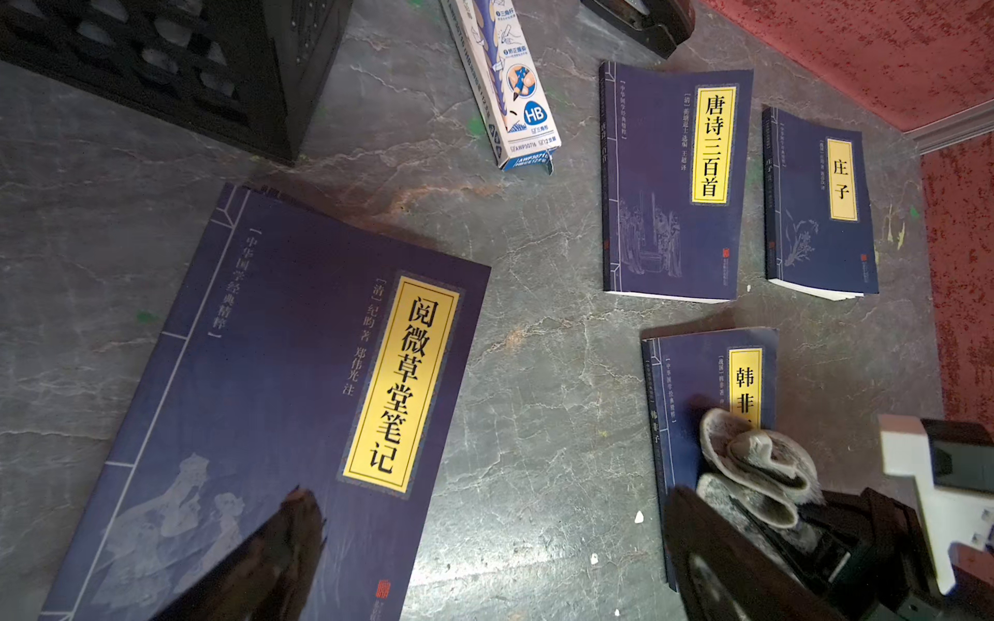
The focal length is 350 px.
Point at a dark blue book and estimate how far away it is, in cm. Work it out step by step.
Location: (819, 225)
Opposite edges: (818, 124), (822, 296)
Apparent span = √((822 − 818)² + (296 − 124)²) = 172 px
True span ≈ 19.2 cm
Distance from the camera = focal length × true span / apparent span = 350 × 19.2 / 172 = 39.1 cm
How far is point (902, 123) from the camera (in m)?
0.550
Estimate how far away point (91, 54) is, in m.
0.150
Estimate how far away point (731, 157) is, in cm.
30.5
